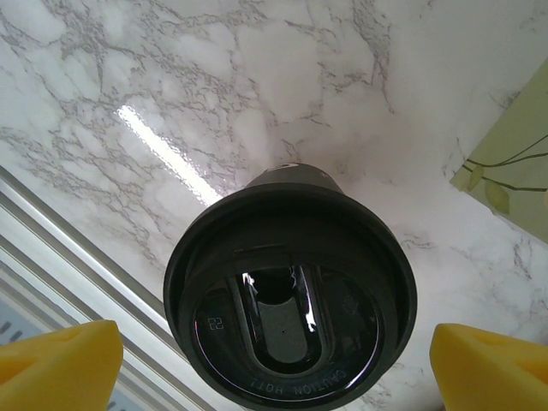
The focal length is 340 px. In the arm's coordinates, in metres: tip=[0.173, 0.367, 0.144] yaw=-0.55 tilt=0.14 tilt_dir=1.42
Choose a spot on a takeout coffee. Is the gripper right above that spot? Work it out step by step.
Takeout coffee: at (289, 325)
Going straight down, the gripper lands at: (278, 315)
Offset right in the picture: about 0.004 m
Offset up in the picture: about -0.003 m
Picture right, in the arm's axes = (cos(yaw), sin(yaw)) = (cos(-0.55), sin(-0.55)) = (0.853, -0.523)
Picture up, in the arm's axes = (-sin(yaw), cos(yaw)) = (0.523, 0.853)
Move = offset right * picture right + offset up * picture up = 0.004 * (0.853, -0.523) + (-0.003) * (0.523, 0.853) = (0.002, -0.005) m
Goal = tip + move = (0.173, 0.367) + (0.002, -0.005) = (0.175, 0.362) m
Length of the move = sqrt(0.002^2 + (-0.005)^2) = 0.005 m
Lined up (within 0.02 m)? 0.005 < 0.02, so yes
